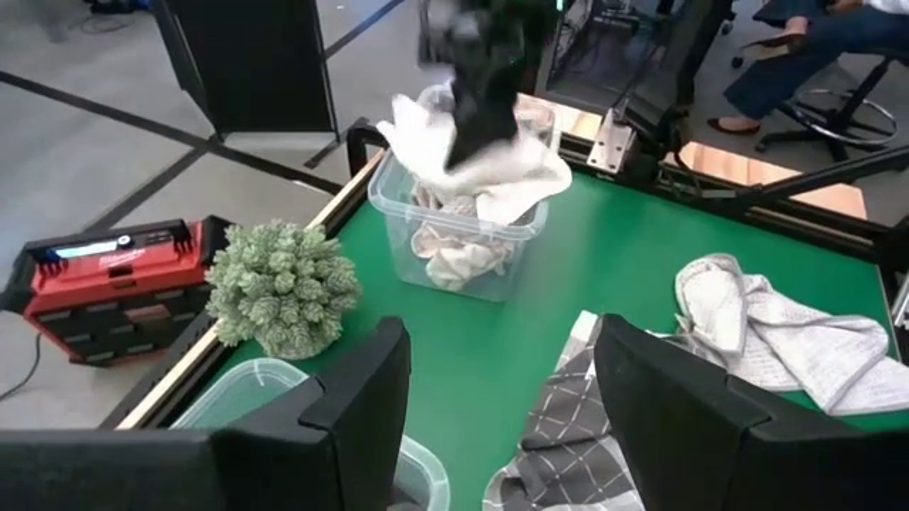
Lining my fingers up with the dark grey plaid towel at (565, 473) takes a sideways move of 3.5 inches right.
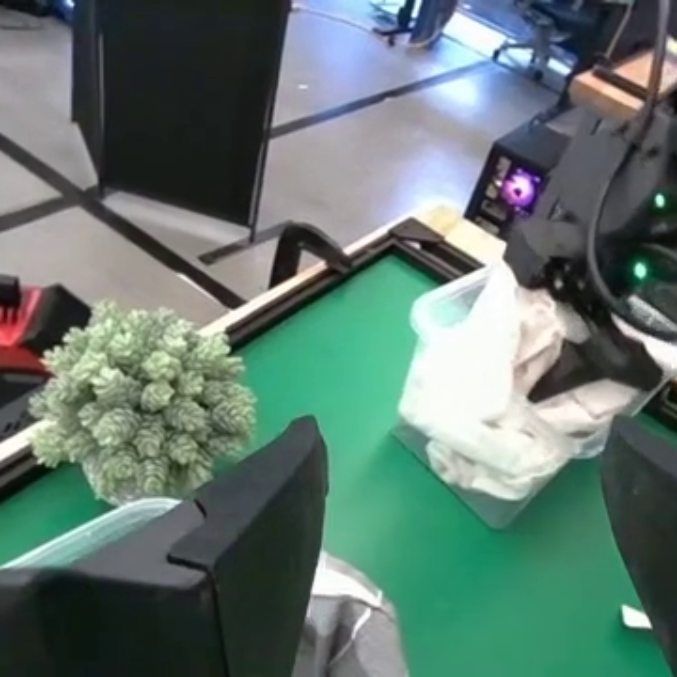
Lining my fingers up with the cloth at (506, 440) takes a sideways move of 2.5 inches right.
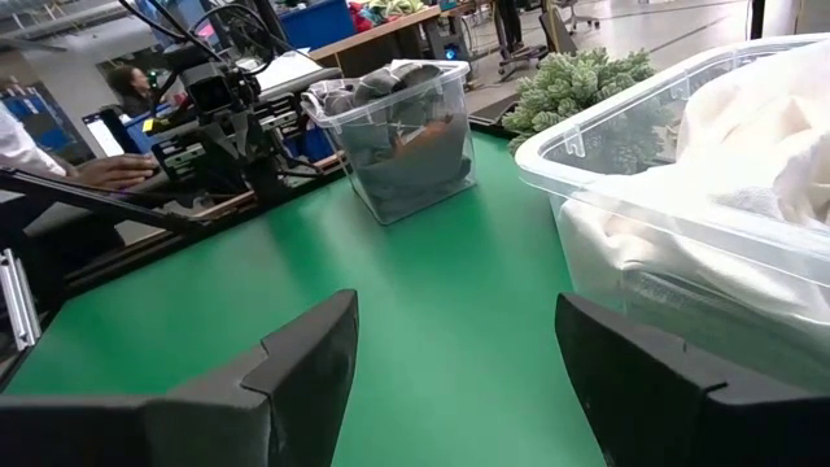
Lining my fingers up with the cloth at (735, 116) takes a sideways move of 5.9 inches right.
